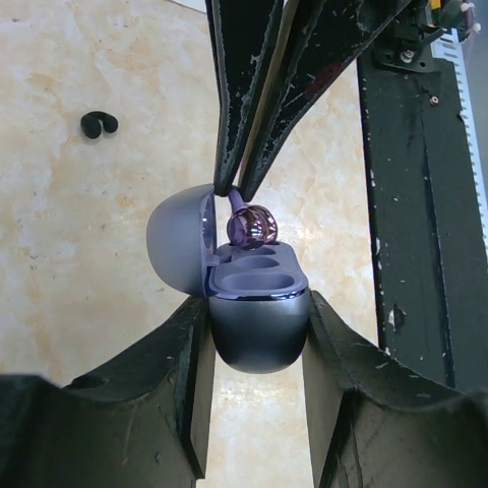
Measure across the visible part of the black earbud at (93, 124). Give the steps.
True span ≈ 2.6 cm
Opposite edges: (81, 129), (114, 118)
Apparent span = √((114 - 81)² + (129 - 118)²) = 35 px
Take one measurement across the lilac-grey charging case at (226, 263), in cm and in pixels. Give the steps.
True span ≈ 5.5 cm
Opposite edges: (174, 195), (298, 356)
Apparent span = √((298 - 174)² + (356 - 195)²) = 203 px
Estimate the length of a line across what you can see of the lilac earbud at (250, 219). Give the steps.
True span ≈ 1.5 cm
Opposite edges: (230, 219), (273, 219)
Apparent span = 273 - 230 = 43 px
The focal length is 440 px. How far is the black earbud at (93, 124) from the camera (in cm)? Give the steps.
Depth = focal length × true span / apparent span = 440 × 2.6 / 35 = 32.7 cm
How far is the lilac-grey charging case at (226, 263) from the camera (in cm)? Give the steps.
Depth = focal length × true span / apparent span = 440 × 5.5 / 203 = 11.9 cm
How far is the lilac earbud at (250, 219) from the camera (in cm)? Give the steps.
Depth = focal length × true span / apparent span = 440 × 1.5 / 43 = 15.3 cm
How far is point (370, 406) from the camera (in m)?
0.064
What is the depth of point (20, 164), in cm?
31.3
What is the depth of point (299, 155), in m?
0.387
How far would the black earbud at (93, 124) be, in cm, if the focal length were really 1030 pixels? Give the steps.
Depth = focal length × true span / apparent span = 1030 × 2.6 / 35 = 76.5 cm
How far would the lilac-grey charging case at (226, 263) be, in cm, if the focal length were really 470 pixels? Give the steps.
Depth = focal length × true span / apparent span = 470 × 5.5 / 203 = 12.7 cm
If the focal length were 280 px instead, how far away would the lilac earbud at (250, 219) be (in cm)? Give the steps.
Depth = focal length × true span / apparent span = 280 × 1.5 / 43 = 9.8 cm
